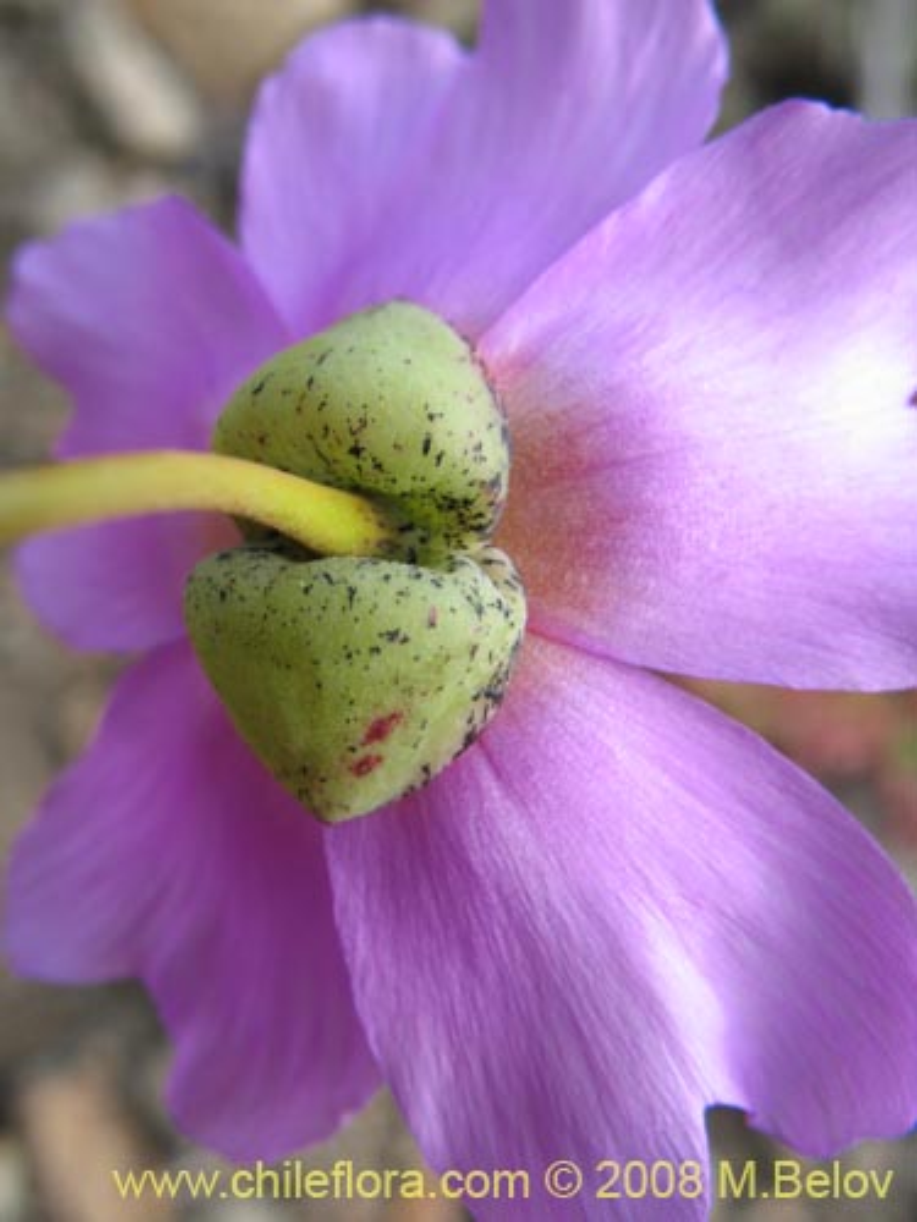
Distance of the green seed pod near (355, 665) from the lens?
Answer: approximately 77 millimeters
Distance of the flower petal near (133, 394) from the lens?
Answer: approximately 97 millimeters
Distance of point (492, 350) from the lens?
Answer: approximately 84 millimeters
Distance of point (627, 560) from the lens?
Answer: approximately 82 millimeters
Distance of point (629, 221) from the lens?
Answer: approximately 82 millimeters
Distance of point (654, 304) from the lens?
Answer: approximately 82 millimeters
